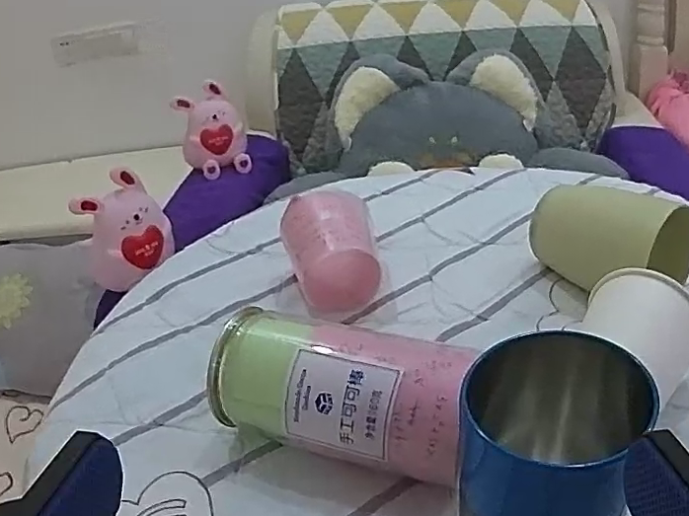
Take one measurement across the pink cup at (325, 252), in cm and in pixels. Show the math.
Physical size ≈ 5.7 cm
Edges: (291, 261), (374, 240)
Size in pixels = √((374 − 291)² + (261 − 240)²) = 86 px
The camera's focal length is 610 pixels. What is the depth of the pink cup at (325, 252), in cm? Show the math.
Depth = focal length × physical size ÷ size in pixels = 610 × 5.7 ÷ 86 = 40.4 cm
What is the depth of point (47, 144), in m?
1.445
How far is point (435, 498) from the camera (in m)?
0.270
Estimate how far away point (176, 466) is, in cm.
29.7
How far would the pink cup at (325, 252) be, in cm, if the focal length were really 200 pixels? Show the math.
Depth = focal length × physical size ÷ size in pixels = 200 × 5.7 ÷ 86 = 13.3 cm
